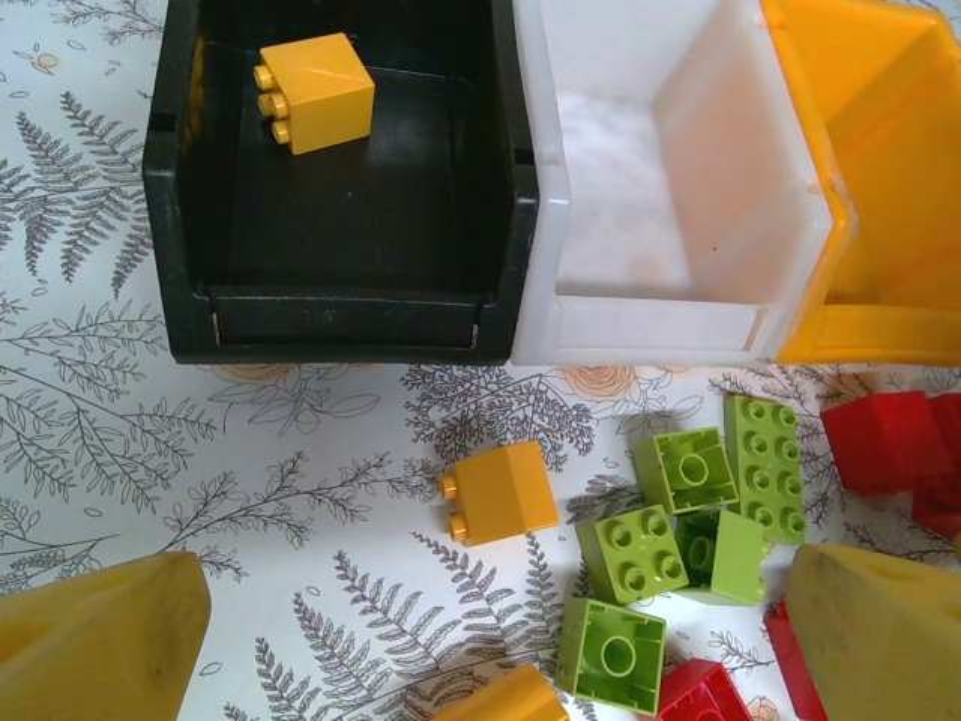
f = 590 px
After a horizontal flip (left swapped with right), which half of the image would the part of the orange bin near (873, 66) be in, left or right? Format: JSON
=> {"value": "left"}
Compared with panning right, does panning the camera left carry more or less chance of the orange bin near (873, 66) blocking the middle of the view? Format: JSON
=> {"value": "less"}
